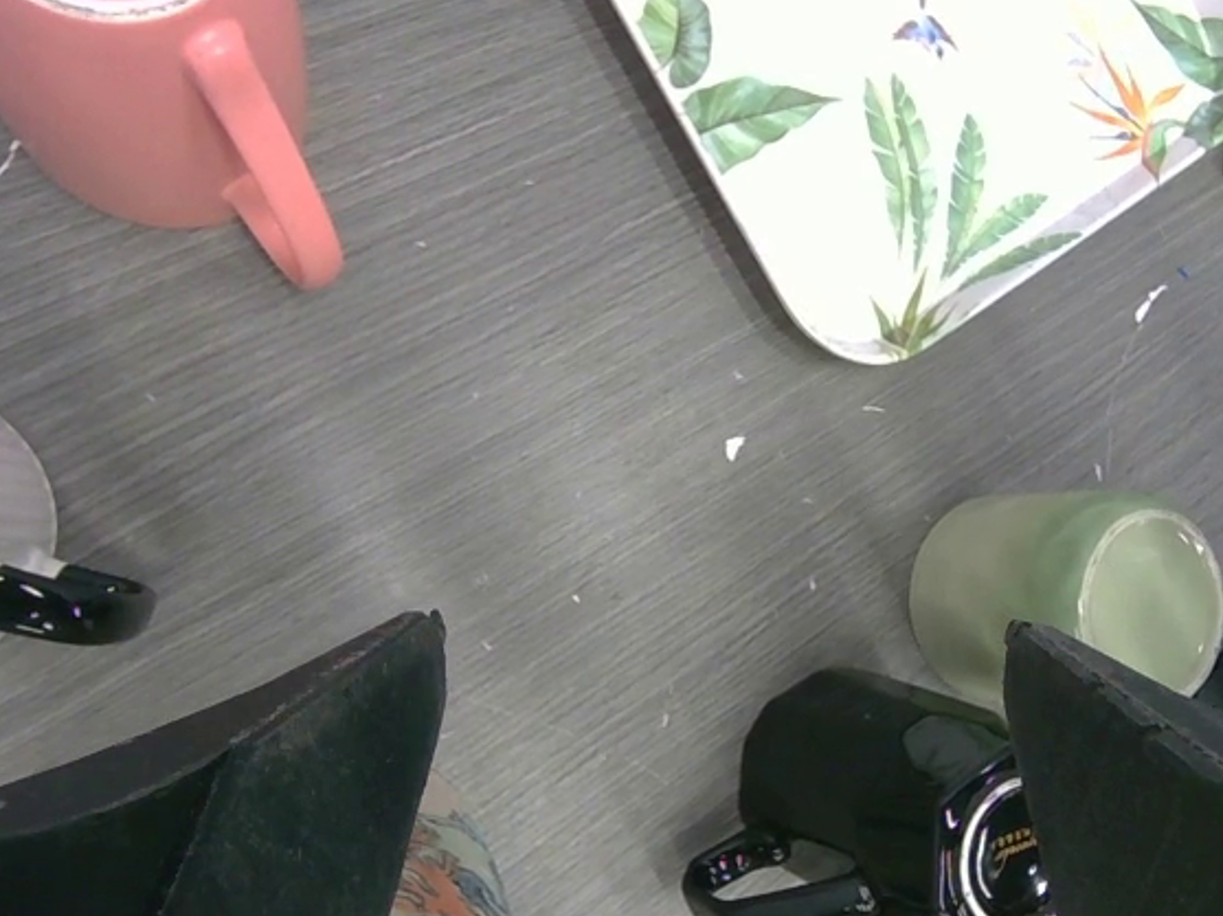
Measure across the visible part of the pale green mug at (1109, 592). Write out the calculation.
Actual size ≈ 11.5 cm
Endpoints: (913, 613), (1221, 581)
Size in the image = sqrt((1221 - 913)^2 + (613 - 581)^2) = 310 px
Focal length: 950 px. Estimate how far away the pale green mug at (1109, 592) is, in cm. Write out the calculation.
Depth = focal length * actual size / size in the image = 950 * 11.5 / 310 = 35.2 cm
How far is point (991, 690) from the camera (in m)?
0.376
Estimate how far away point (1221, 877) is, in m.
0.083
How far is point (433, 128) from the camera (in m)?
0.321
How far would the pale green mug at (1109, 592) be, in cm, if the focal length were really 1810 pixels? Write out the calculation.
Depth = focal length * actual size / size in the image = 1810 * 11.5 / 310 = 67.1 cm
